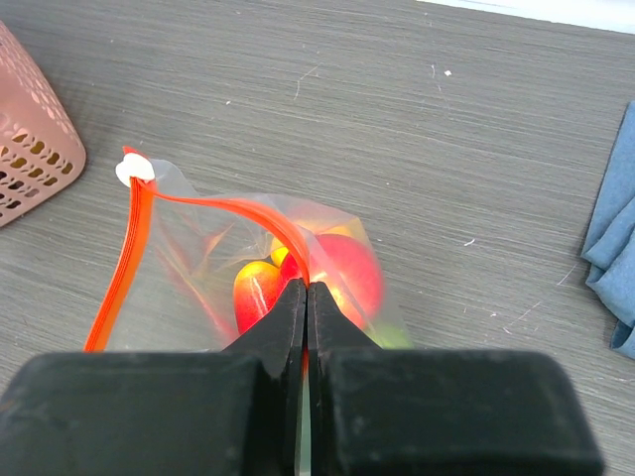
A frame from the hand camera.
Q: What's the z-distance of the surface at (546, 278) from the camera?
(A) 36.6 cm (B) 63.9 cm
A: (A)
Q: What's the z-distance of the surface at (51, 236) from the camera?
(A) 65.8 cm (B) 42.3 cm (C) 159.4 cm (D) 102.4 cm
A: (B)
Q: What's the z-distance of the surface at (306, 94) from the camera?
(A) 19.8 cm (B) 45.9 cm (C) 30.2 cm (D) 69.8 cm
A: (B)
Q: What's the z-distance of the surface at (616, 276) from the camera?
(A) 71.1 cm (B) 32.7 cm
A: (B)
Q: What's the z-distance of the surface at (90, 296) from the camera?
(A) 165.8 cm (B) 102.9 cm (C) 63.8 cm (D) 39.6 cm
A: (D)
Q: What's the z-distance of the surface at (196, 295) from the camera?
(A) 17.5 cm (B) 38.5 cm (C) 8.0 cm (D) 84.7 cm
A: (B)
